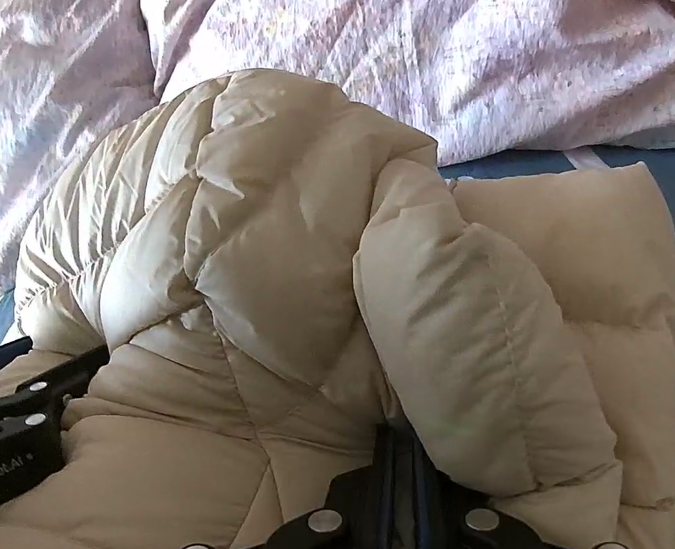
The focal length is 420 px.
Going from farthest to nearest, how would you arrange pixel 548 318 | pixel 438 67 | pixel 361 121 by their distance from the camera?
pixel 438 67, pixel 361 121, pixel 548 318

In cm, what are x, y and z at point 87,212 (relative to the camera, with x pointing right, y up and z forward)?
(-10.1, 2.8, 14.7)

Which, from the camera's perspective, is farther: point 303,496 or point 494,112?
point 494,112

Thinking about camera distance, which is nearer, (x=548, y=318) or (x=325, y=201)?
(x=548, y=318)

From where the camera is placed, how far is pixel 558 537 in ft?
0.20

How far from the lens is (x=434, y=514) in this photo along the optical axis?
7.0 cm

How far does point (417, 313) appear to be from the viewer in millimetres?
78

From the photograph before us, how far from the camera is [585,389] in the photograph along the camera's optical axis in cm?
6.9

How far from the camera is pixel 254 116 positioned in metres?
0.11

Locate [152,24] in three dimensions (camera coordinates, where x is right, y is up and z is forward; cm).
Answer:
(-17.3, 22.7, 30.4)

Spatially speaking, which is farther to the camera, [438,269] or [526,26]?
[526,26]

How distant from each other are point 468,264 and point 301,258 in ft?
0.14

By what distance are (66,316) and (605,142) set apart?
1.192 ft

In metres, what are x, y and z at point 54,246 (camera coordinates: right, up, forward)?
(-0.125, 0.017, 0.155)

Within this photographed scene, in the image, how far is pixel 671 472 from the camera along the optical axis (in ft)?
0.22

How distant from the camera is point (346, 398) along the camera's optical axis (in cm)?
10.5

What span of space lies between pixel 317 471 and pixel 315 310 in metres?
0.04

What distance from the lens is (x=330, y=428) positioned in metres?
0.11

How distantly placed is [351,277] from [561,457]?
0.203 feet

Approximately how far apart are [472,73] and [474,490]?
0.874 ft

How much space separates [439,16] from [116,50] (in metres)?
0.30

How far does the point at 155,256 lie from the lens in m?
0.11

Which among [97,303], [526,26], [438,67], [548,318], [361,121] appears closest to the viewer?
[548,318]
